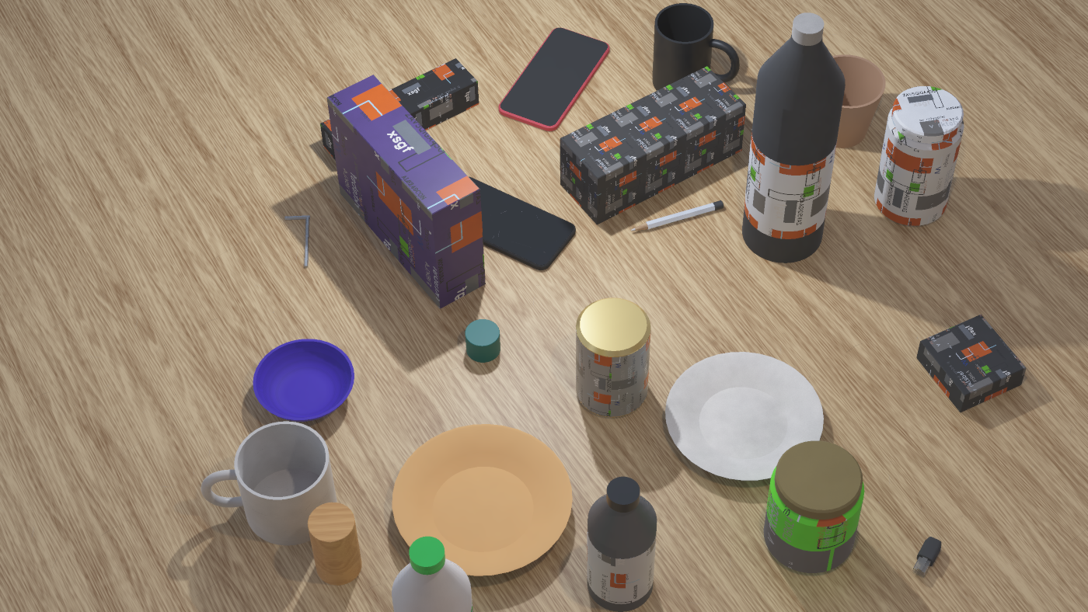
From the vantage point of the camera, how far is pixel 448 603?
166.8cm

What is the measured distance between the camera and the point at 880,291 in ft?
6.854

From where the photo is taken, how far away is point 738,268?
2.112m

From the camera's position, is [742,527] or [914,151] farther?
[914,151]

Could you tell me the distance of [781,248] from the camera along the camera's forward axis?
82.58 inches

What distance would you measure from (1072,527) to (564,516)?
1.623ft

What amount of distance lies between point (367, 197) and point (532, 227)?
0.184 m

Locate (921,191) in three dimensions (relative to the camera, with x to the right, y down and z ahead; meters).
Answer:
(0.404, -0.123, 2.095)

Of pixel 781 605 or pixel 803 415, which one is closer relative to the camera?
pixel 781 605

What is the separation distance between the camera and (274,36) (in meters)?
2.346

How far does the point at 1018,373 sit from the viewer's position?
1.987 m

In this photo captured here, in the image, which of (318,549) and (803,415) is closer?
(318,549)

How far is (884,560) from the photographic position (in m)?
1.881

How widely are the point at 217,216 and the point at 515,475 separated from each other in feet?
1.586

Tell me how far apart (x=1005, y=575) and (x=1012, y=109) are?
626mm

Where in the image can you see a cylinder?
(335, 544)

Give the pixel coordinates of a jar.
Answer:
(918, 155)

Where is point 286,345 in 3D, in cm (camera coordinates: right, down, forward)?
(-26.6, 4.1, 202.2)

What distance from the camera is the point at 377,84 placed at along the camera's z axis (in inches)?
81.80
